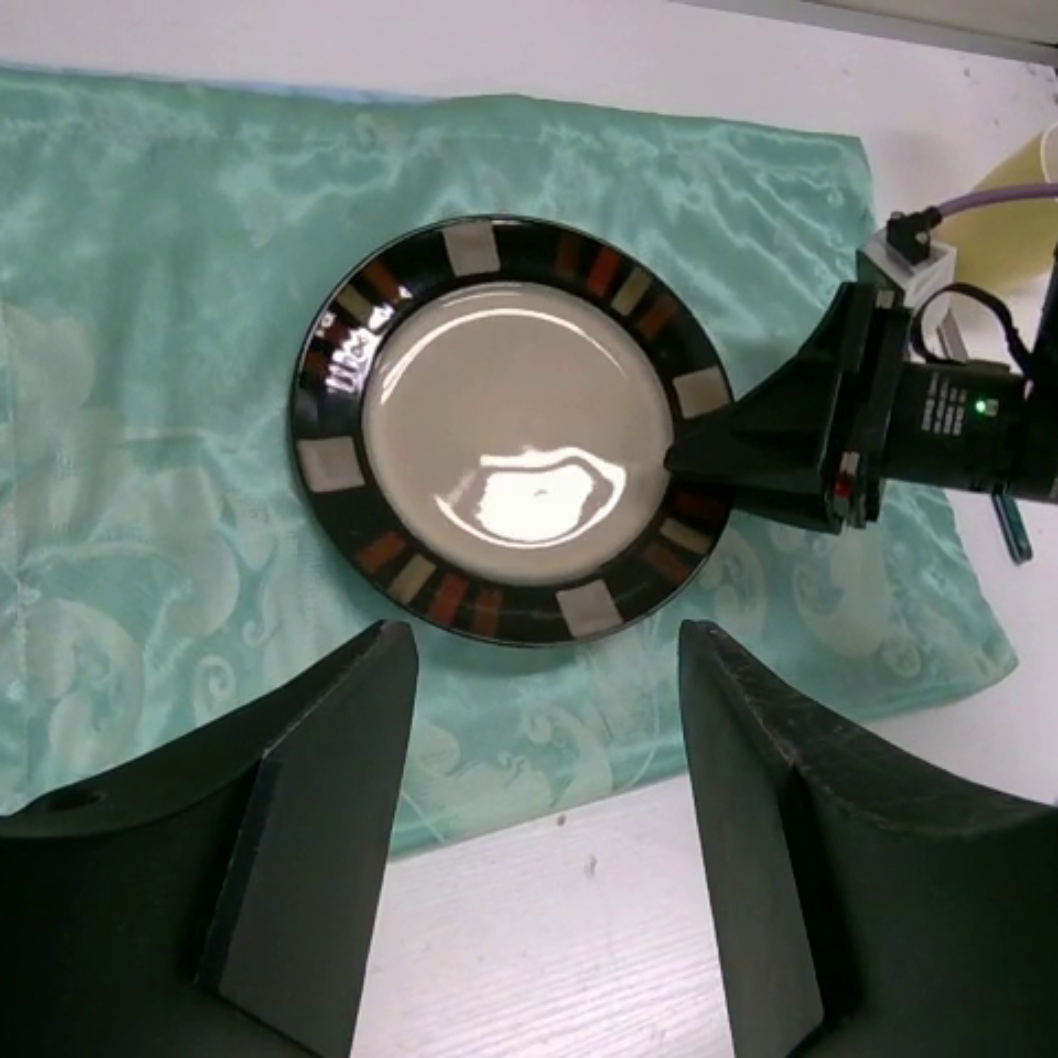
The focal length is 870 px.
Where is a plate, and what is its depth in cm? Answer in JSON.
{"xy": [503, 375], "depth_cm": 44.6}
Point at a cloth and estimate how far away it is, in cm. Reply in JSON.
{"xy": [131, 243], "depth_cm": 39.1}
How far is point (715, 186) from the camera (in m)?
0.532
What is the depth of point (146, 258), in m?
0.392
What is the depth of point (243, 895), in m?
0.074
